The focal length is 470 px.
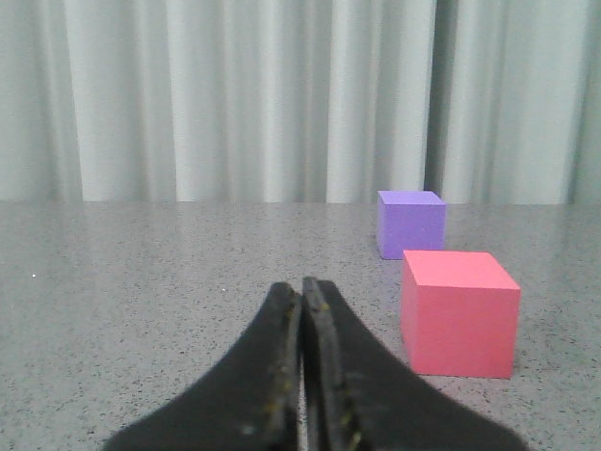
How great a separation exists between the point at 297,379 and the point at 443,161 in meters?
0.686

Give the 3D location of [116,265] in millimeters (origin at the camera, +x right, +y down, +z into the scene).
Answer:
(-184, 40, 477)

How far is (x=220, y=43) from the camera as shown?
2.259 ft

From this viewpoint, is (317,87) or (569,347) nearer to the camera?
(569,347)

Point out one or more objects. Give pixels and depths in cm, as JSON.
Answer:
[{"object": "red-pink cube", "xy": [458, 314], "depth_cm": 28.8}]

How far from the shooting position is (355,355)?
82 mm

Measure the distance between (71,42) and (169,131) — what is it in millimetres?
176

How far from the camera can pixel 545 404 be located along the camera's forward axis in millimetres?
275

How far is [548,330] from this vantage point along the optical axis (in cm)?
35.4

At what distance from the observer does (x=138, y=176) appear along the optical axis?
756mm

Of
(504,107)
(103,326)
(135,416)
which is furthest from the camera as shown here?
(504,107)

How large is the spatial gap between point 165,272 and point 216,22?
404mm

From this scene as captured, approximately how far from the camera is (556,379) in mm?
298

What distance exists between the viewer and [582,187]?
76.6cm

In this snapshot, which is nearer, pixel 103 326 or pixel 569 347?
pixel 569 347

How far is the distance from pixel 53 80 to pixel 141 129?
14.4cm

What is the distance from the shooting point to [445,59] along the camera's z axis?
27.10 inches

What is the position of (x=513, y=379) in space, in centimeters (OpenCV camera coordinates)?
(13.1, 9.4, 29.8)
